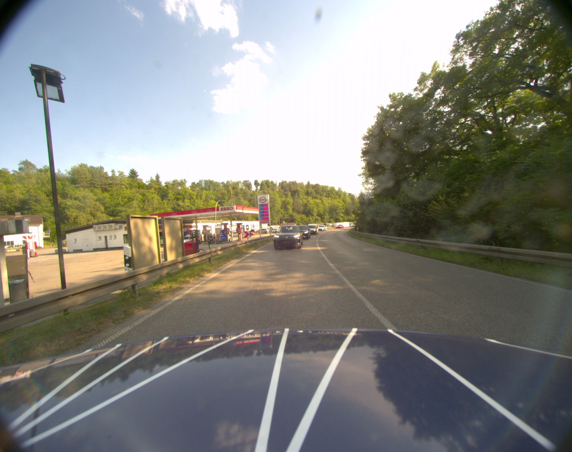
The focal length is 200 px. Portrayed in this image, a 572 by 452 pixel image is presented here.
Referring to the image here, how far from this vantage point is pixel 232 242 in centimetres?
3324

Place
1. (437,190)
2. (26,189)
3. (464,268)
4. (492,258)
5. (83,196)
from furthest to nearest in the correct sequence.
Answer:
1. (26,189)
2. (83,196)
3. (437,190)
4. (464,268)
5. (492,258)

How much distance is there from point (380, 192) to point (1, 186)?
111 m

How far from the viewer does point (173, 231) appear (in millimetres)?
7859

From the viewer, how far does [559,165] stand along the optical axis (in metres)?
6.34

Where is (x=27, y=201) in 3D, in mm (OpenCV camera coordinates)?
(-83939, -8621, 64837)

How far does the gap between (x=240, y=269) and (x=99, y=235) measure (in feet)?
125

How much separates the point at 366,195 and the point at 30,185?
118816 millimetres

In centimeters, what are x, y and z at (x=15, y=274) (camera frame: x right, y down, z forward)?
(-1860, 318, 1374)

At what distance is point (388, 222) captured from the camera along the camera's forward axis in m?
19.0

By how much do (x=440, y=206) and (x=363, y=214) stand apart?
14.8 metres

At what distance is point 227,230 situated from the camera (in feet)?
106

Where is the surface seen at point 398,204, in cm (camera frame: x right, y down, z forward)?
(903, -195, 1624)

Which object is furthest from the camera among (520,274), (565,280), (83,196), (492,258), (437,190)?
(83,196)

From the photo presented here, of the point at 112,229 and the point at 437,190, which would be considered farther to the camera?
the point at 112,229

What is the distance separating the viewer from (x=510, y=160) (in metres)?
13.9

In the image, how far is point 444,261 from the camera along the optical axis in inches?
322

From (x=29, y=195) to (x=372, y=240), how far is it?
105 m

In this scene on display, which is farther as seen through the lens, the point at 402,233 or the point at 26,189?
the point at 26,189

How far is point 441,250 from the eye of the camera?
28.4 feet

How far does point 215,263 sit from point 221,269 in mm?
1718

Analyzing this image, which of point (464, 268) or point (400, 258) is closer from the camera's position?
point (464, 268)

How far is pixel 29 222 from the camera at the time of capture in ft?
172
